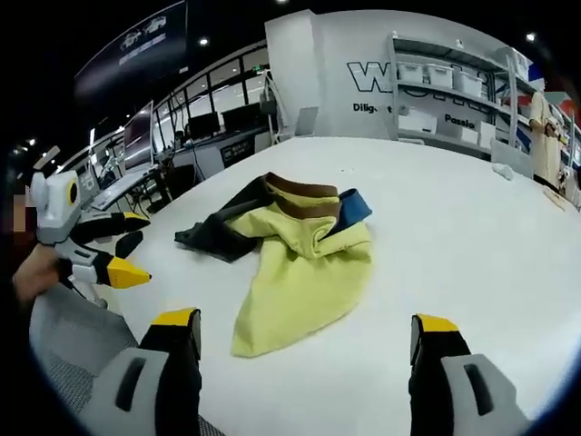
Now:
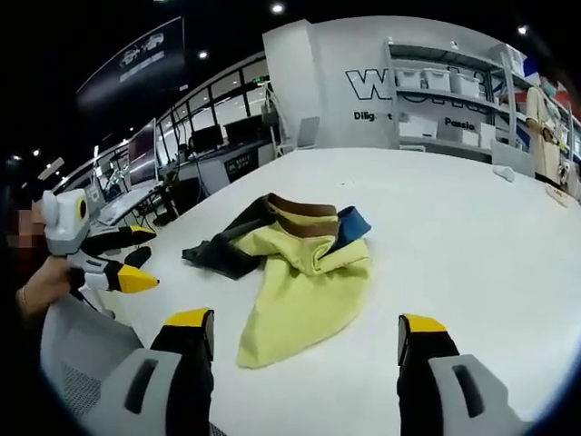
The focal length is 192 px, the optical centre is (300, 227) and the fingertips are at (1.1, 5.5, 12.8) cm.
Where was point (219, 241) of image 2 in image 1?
[213, 221]
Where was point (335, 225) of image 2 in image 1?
[336, 207]
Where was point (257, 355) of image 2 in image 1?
[253, 343]
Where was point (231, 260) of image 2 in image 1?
[226, 242]
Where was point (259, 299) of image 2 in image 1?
[255, 282]
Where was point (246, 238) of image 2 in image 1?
[242, 218]
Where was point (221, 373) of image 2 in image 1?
[213, 363]
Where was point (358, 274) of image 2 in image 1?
[359, 258]
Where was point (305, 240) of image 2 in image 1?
[304, 221]
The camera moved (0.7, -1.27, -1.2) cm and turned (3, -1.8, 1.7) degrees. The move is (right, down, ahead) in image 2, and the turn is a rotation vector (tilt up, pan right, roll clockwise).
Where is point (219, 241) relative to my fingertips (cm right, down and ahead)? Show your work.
In image 1: (213, 221)
Lens distortion: small
With the camera's turn undone = (213, 221) rotated by (-3, 1.8, -1.7) degrees = (220, 234)
Shift in y = 234 - 241 = -7 px, too small to triangulate
Depth by eye ~ 27.6 cm
Right of the camera ~ -12.6 cm
Down from the camera ~ 2.1 cm
Offset = (right, down, depth) - fingertips = (-12.6, 2.1, 27.6) - (1.1, 5.5, 12.8) = (-13.7, -3.4, 14.8) cm
Would the fingertips close on that exact spot? no
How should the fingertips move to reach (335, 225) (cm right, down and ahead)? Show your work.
In image 1: (336, 207)
Lens distortion: small
With the camera's turn undone = (336, 207) rotated by (-3, 1.8, -1.7) degrees = (342, 216)
Shift in y = 216 - 225 = -9 px, too small to triangulate
Depth by eye ~ 25.8 cm
Right of the camera = (x - centre x) * depth / focal length = (335 - 300) * 25.8 / 192 = 4.7 cm
Down from the camera = (y - centre y) * depth / focal length = (225 - 227) * 25.8 / 192 = -0.3 cm
Offset = (right, down, depth) - fingertips = (4.7, -0.3, 25.8) - (1.1, 5.5, 12.8) = (3.6, -5.8, 13.0) cm
Would the fingertips close on that exact spot? no
